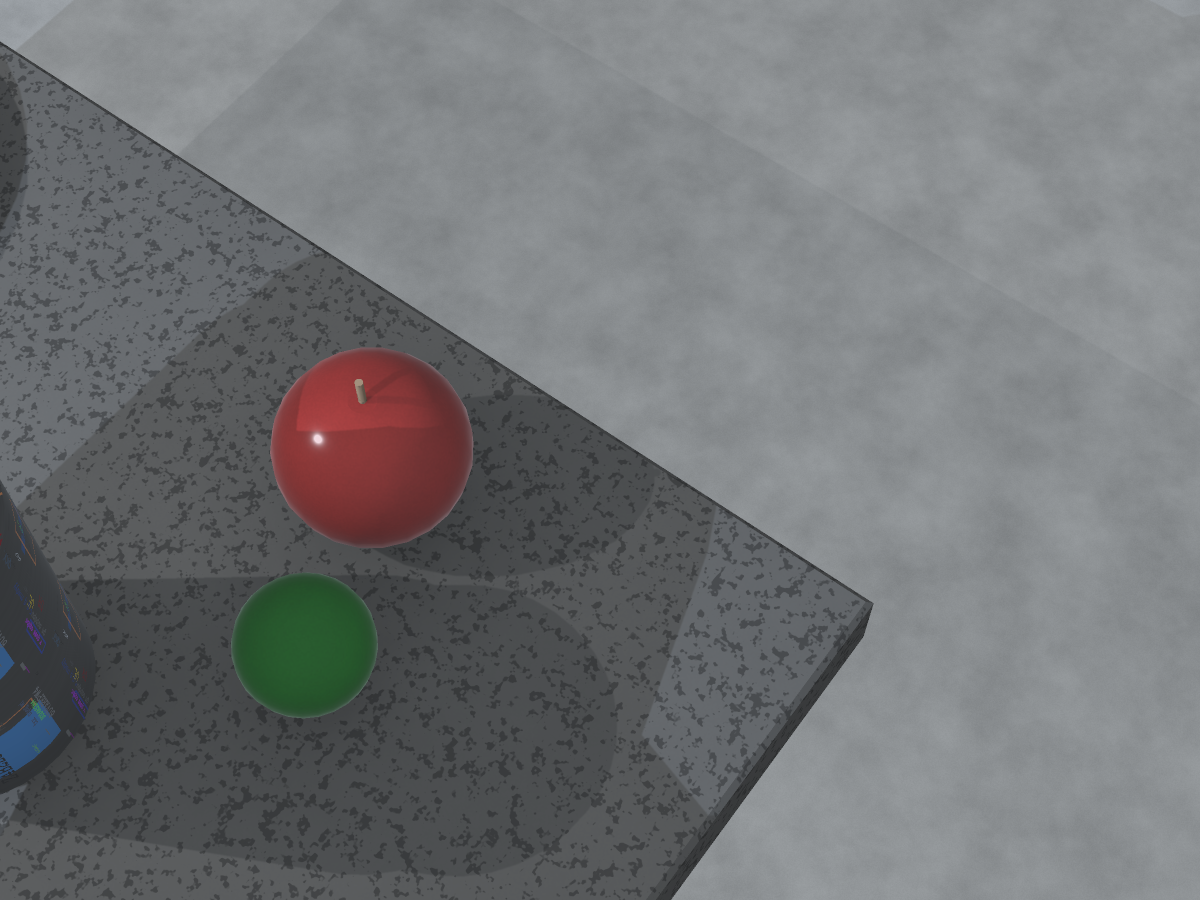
How far is the ball seen at (304, 645) from where the picture was taken? 53.9 cm.
Estimate depth: the point at (412, 718). 57.2 cm.
Range to the point at (916, 814)? 130.4 cm.
Judge whether the point at (859, 654) lies more than 200 cm away from the camera. No.
Using depth, how far is the ball seen at (304, 645) from the point at (1125, 672)? 94.2 cm.
The point at (33, 670) and the point at (24, 506): which of them is farther from the lens? The point at (24, 506).
